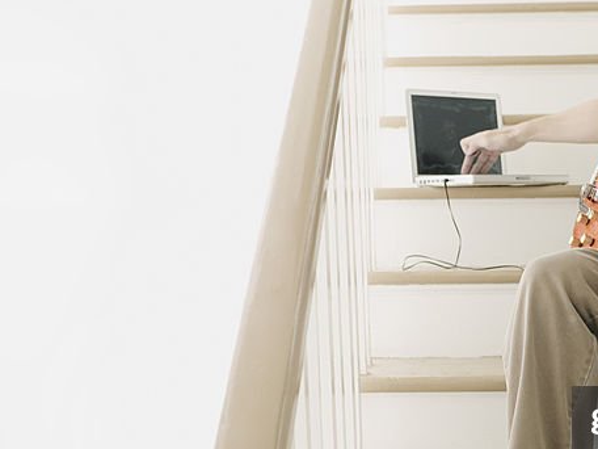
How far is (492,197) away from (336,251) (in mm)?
674

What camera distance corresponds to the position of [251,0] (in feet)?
11.8

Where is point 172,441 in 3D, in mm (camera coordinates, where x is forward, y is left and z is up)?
(3237, 383, -664)

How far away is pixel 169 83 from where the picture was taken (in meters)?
3.22

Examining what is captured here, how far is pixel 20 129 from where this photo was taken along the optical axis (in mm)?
2461

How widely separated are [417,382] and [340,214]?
0.33 meters

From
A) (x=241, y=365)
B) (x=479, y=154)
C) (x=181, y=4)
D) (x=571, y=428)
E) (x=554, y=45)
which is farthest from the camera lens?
(x=181, y=4)

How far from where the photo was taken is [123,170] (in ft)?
9.67

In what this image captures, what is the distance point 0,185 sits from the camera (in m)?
2.38

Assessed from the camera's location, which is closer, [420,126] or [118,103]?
[420,126]

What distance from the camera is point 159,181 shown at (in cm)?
315

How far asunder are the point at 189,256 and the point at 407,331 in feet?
4.75

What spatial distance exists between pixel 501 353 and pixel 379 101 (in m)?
0.81

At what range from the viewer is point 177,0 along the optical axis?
10.8 feet

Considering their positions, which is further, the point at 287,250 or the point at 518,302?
the point at 518,302

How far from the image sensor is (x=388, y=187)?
233 centimetres

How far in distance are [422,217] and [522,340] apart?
2.43ft

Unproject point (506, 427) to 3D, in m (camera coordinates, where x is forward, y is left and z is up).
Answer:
(1.76, -0.36, -0.35)

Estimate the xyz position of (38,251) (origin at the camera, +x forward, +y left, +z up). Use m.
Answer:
(2.53, 0.60, -0.07)

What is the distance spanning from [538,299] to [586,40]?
57.8 inches

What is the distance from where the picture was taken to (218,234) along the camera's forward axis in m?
3.42

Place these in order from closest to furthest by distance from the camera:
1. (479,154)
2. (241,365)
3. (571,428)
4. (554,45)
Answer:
1. (241,365)
2. (571,428)
3. (479,154)
4. (554,45)

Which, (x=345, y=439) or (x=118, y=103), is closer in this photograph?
(x=345, y=439)
